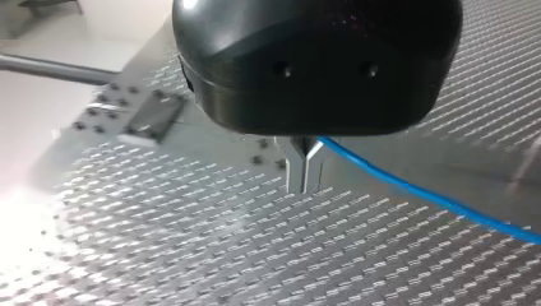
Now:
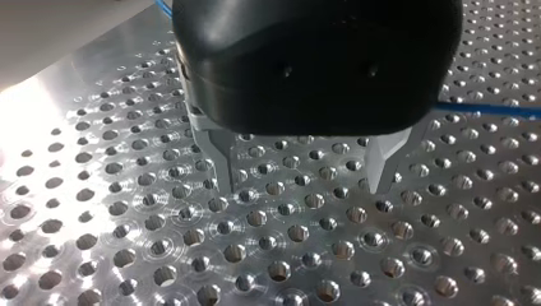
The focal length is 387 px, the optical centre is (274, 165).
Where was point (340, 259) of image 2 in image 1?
out of view
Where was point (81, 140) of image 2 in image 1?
out of view
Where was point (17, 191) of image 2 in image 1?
out of view
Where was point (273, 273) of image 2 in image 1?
out of view
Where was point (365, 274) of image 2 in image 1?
out of view
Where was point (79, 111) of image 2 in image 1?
out of view
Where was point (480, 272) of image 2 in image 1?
out of view
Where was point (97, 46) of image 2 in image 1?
out of view
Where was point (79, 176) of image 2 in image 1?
out of view
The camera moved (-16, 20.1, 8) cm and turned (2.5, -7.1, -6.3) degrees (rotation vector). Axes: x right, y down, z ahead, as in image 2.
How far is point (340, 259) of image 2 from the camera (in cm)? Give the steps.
Match in image 1: out of view, so can't triangulate
Estimated depth ≈ 15.9 cm
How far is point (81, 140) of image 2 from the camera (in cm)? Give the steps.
Match in image 1: out of view, so can't triangulate
Estimated depth ≈ 21.4 cm
